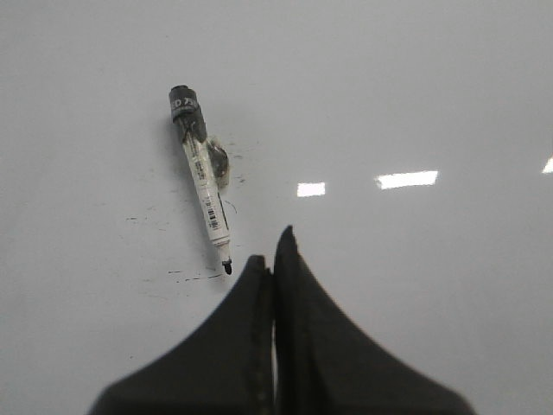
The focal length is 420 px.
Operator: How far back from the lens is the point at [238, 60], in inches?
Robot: 13.1 in
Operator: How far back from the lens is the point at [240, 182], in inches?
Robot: 12.8 in
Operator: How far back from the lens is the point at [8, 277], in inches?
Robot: 12.4 in
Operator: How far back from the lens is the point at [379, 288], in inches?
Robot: 12.4 in
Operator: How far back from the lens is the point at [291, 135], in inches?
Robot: 12.9 in
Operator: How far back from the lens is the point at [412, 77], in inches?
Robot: 13.1 in
